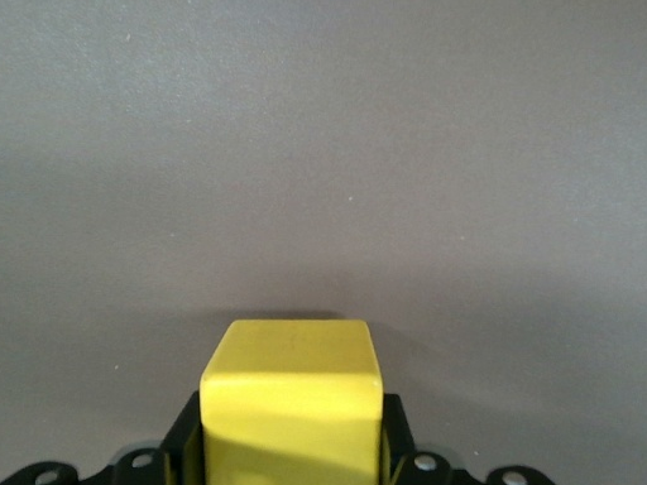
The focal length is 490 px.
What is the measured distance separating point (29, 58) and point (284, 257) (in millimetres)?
121

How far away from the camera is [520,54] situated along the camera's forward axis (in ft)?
0.58

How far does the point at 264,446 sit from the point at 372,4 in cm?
15.4

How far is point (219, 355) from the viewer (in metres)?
0.15

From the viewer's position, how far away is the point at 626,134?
0.592 ft

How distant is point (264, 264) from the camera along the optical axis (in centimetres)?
19.1

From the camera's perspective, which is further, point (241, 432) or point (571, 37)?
point (571, 37)

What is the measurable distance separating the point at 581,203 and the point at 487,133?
0.150 feet

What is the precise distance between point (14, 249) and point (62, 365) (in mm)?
50

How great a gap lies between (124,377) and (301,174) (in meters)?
0.11

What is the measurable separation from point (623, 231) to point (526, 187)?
0.138 ft

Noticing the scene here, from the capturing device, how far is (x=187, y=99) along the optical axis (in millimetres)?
184

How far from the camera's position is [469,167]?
0.603 ft

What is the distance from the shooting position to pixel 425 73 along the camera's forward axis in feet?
0.59

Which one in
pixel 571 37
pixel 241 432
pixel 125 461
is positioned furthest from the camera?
pixel 571 37

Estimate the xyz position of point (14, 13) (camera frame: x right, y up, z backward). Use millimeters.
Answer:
(-115, 85, -182)

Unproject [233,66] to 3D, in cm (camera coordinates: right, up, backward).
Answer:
(-3.3, 6.5, -18.2)

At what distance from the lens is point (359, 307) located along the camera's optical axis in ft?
0.63

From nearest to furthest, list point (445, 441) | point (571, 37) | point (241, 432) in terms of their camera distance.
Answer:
point (241, 432) < point (571, 37) < point (445, 441)

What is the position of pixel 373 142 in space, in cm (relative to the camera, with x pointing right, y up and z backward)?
(1.9, 3.8, -18.4)

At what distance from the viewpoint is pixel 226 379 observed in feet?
0.44

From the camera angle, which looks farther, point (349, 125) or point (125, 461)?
point (349, 125)
